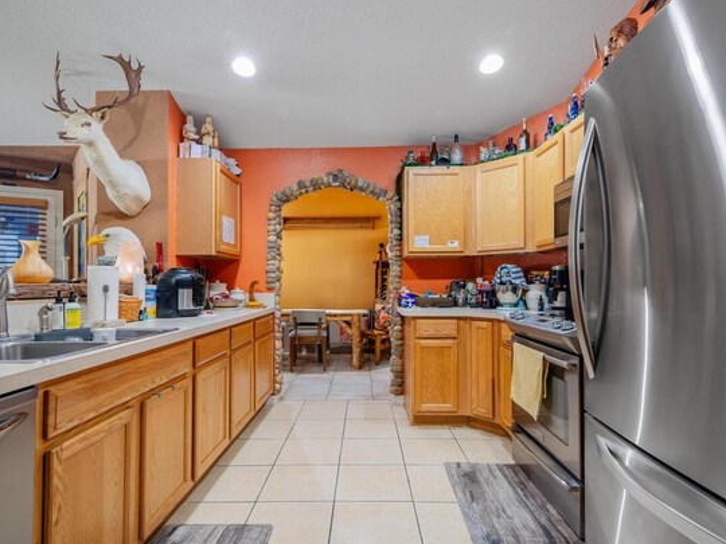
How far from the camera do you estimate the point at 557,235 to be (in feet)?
7.51

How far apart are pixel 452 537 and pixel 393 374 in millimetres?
1974

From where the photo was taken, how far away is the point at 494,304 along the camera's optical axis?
2.95 meters

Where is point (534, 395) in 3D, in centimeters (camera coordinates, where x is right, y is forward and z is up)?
(90, 180, -65)

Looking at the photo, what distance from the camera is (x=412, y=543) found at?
1487 mm

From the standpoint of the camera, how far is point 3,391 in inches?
30.8

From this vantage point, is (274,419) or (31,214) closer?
(31,214)

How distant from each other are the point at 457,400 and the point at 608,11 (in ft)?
9.13

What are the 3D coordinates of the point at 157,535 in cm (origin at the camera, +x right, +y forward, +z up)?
(-94, 150, -120)

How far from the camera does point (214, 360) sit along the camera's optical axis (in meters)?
1.93

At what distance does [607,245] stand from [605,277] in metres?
0.11

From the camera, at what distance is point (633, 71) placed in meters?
1.00

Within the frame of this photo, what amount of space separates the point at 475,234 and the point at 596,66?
4.85ft

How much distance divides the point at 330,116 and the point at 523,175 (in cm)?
178

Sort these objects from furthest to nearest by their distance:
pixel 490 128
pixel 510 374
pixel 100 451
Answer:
pixel 490 128
pixel 510 374
pixel 100 451

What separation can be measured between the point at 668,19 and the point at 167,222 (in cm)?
308

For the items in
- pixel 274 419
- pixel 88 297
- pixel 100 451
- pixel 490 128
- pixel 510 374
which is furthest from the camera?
pixel 490 128

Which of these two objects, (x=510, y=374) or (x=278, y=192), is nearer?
(x=510, y=374)

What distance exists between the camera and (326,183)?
356 centimetres

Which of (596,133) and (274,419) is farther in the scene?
(274,419)

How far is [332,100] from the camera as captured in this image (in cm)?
284

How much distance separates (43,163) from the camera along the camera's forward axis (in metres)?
2.22

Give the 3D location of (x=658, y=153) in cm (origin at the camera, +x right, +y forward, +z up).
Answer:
(79, 92, 32)
